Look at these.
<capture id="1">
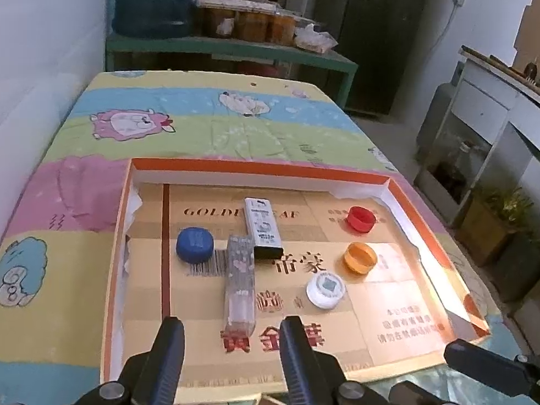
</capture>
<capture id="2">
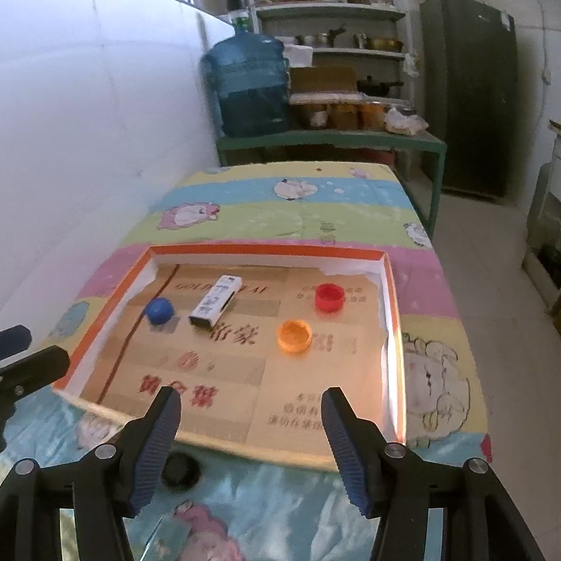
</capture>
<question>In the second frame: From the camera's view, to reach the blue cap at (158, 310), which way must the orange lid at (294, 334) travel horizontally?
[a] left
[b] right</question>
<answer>a</answer>
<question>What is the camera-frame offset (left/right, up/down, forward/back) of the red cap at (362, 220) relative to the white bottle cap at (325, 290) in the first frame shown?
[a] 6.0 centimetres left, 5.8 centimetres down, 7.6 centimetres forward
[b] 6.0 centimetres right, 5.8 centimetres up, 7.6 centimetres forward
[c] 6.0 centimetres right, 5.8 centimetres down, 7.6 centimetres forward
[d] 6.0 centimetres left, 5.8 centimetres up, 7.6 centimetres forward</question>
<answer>b</answer>
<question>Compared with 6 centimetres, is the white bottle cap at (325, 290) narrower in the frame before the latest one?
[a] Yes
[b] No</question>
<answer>a</answer>
